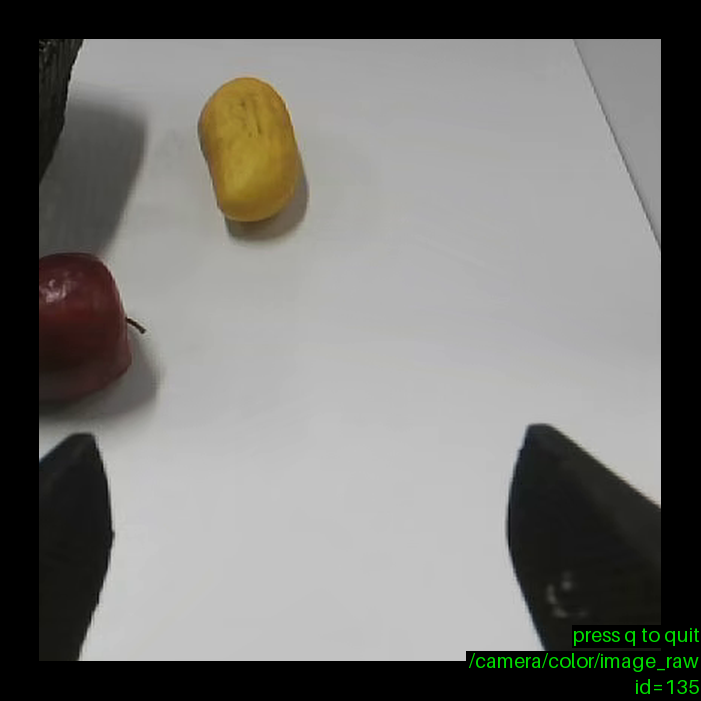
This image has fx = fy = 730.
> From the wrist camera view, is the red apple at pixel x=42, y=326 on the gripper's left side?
yes
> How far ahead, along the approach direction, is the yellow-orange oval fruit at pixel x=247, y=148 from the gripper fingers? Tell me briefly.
35.0 cm from the fingertips.
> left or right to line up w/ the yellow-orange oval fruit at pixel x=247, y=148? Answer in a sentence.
That's left.
